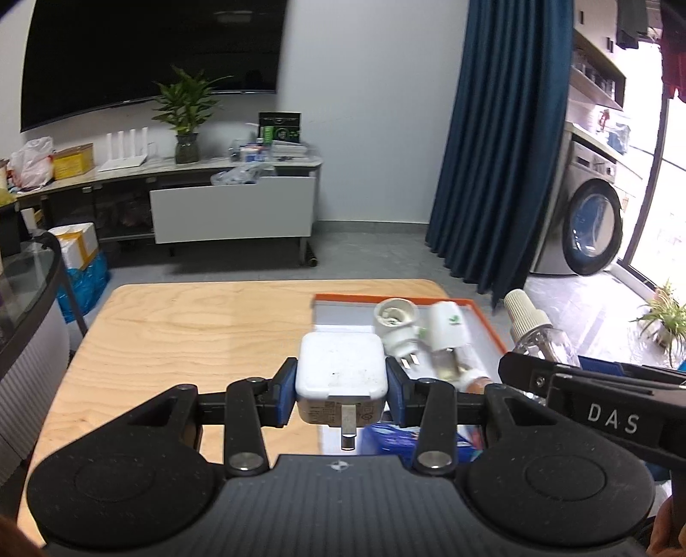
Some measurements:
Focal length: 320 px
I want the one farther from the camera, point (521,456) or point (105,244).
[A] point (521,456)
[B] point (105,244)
[B]
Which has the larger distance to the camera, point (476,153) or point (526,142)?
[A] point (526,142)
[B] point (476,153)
[B]
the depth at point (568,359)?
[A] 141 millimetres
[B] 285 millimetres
[A]
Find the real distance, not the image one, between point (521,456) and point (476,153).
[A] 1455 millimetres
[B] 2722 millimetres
[A]
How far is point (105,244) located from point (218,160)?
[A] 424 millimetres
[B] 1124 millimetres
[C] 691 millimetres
[C]
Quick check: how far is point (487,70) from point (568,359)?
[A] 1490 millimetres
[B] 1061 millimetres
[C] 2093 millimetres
[A]
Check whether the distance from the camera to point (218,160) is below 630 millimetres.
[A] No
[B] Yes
[A]
